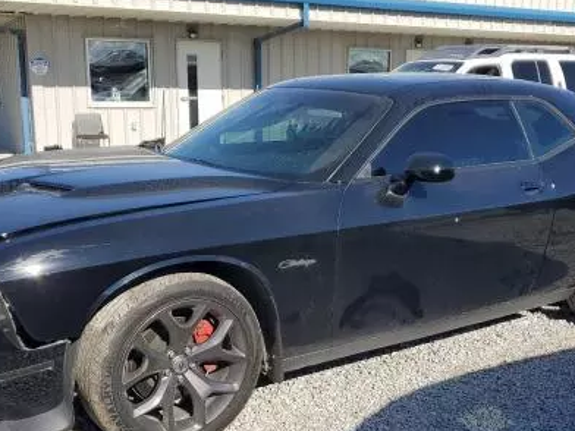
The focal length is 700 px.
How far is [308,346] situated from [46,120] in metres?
10.4

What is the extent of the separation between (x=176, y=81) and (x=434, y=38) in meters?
6.56

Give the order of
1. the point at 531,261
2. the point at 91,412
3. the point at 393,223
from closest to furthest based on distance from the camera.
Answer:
the point at 91,412, the point at 393,223, the point at 531,261

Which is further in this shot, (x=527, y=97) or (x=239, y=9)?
(x=239, y=9)

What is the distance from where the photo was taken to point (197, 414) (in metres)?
3.02

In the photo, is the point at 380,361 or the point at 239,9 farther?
the point at 239,9

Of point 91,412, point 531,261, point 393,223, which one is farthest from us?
point 531,261

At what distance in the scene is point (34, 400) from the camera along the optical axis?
8.70 feet

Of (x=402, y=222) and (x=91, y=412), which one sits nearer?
(x=91, y=412)

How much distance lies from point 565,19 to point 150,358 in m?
16.1

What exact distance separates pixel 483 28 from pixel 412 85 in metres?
12.5

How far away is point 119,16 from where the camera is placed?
1246 centimetres

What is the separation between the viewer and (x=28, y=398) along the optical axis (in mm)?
2639

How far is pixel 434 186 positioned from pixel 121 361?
184 cm

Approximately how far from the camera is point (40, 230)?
106 inches

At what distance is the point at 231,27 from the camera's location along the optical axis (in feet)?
46.3

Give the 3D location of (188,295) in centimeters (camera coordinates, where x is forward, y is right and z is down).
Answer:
(292, -42, 34)

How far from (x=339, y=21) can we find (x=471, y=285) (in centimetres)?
1040

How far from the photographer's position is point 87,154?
414 cm

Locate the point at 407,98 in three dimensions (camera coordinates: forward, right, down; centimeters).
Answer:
(377, 64, -62)

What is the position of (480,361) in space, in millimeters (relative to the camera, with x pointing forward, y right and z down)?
(4048, 1128, 854)

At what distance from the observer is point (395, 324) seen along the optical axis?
3593mm

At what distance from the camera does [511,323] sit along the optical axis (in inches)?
186
